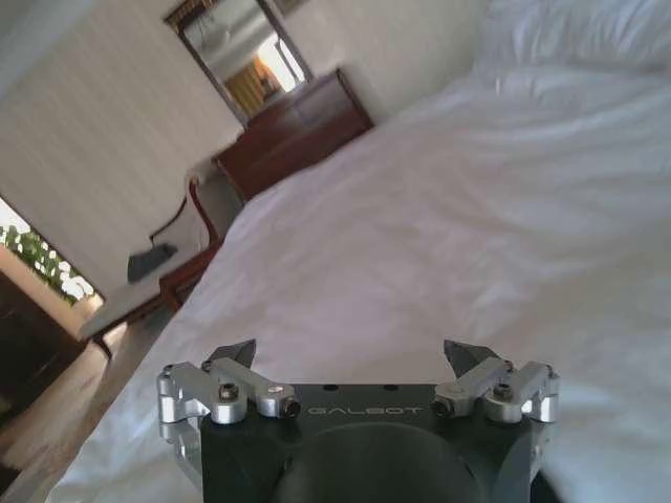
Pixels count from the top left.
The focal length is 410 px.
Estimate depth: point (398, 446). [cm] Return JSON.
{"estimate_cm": 10.5}
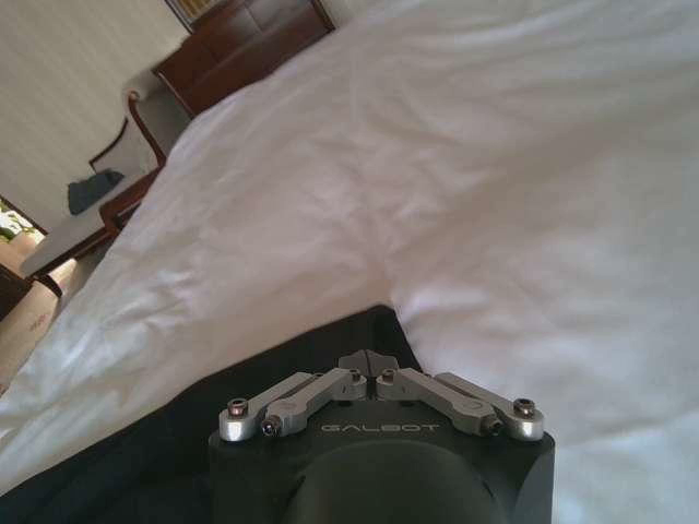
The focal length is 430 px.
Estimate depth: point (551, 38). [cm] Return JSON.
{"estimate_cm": 49.3}
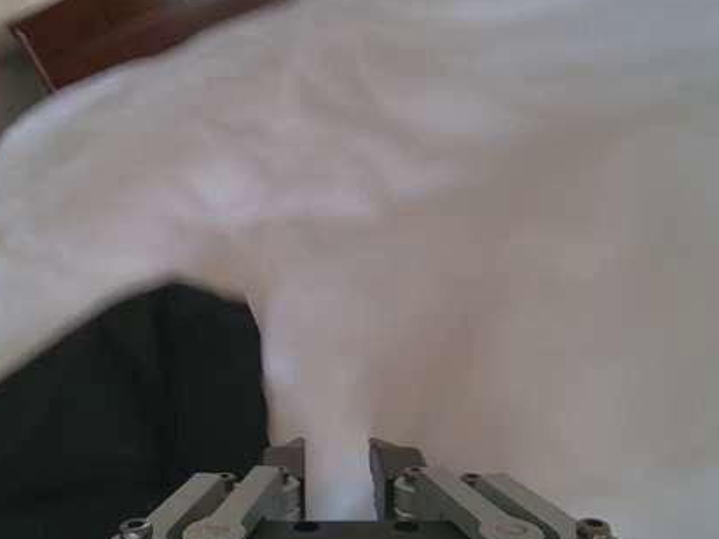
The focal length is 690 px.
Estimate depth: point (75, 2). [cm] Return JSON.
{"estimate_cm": 280.0}
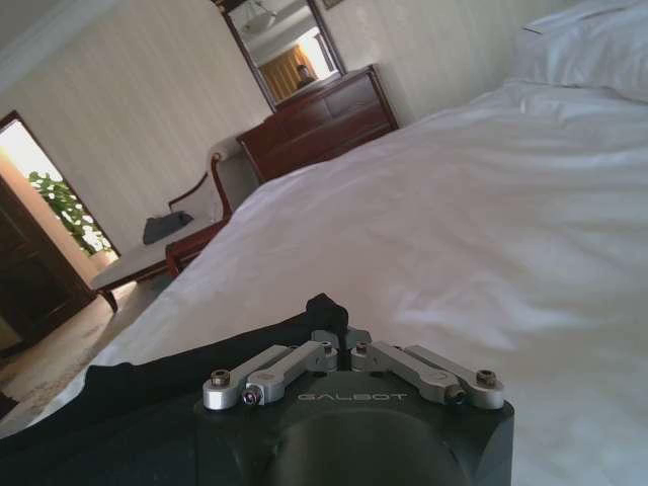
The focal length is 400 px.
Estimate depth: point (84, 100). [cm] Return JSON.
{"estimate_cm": 365.0}
